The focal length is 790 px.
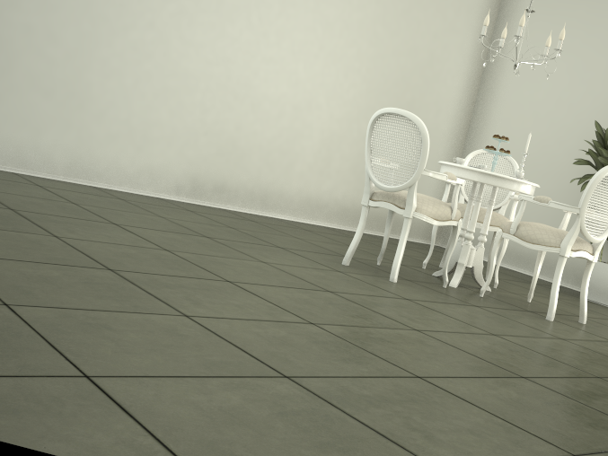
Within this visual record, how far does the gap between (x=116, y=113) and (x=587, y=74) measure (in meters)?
4.62

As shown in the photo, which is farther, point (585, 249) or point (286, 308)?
point (585, 249)

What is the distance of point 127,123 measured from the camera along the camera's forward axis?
20.8 feet

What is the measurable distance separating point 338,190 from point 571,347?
4042mm

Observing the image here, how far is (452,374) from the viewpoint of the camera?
285 centimetres

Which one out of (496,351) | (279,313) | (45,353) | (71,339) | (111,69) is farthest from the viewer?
(111,69)

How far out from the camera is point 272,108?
7.17 meters

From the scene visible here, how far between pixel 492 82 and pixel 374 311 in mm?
5599

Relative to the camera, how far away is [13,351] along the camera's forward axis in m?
1.99

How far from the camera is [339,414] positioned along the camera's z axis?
2.10m

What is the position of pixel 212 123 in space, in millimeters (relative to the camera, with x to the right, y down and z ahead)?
(-786, -901, 6822)

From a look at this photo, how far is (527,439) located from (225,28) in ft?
16.9

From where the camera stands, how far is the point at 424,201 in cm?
504

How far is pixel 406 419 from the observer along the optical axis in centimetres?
220

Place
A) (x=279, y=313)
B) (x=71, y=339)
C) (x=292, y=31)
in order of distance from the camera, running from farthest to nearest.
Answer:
1. (x=292, y=31)
2. (x=279, y=313)
3. (x=71, y=339)

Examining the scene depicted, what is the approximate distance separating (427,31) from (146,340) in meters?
6.48

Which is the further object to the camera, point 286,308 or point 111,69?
point 111,69

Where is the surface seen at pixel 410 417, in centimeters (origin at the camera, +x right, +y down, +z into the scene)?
(30, 53, 222)

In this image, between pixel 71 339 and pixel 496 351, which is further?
pixel 496 351

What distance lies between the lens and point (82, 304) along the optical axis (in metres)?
2.59

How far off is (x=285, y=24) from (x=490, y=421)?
5303 millimetres

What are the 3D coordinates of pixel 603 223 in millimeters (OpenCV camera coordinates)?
(1931, -25, 5045)

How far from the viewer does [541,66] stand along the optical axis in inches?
323
